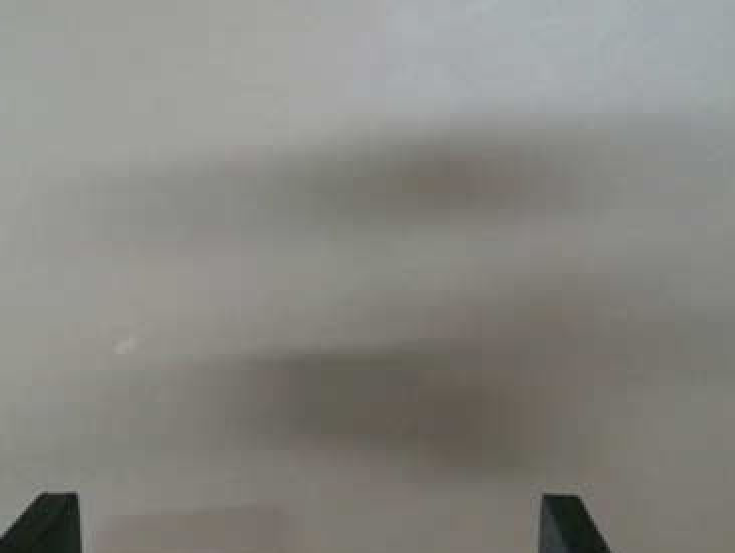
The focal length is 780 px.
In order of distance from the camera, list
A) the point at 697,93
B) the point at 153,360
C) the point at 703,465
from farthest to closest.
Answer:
the point at 153,360, the point at 703,465, the point at 697,93

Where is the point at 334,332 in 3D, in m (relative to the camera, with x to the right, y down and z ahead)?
(-0.012, 0.019, 0.274)

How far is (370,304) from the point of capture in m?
0.269

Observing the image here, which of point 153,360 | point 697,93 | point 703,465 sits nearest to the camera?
point 697,93

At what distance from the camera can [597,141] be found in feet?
0.797

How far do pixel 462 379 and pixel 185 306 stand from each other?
0.331 ft

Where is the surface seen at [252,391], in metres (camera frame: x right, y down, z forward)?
(-0.042, 0.041, 0.284)

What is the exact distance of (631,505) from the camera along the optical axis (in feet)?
0.892

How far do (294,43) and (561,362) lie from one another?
0.138 meters

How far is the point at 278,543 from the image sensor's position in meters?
0.298

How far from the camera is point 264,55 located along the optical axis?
251mm

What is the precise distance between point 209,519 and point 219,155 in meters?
0.138

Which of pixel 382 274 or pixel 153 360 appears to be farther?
pixel 153 360

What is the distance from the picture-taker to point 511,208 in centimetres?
25.3

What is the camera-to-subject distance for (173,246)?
0.274 m

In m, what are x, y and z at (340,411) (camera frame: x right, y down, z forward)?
(-0.010, 0.047, 0.281)

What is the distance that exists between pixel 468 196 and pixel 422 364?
6.1 cm

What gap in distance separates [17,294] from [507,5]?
202 millimetres

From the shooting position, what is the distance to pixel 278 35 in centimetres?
24.8

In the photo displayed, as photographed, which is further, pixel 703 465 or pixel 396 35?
pixel 703 465

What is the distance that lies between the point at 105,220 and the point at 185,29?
0.074 m

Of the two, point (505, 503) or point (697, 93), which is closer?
point (697, 93)

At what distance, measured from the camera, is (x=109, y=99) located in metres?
0.262
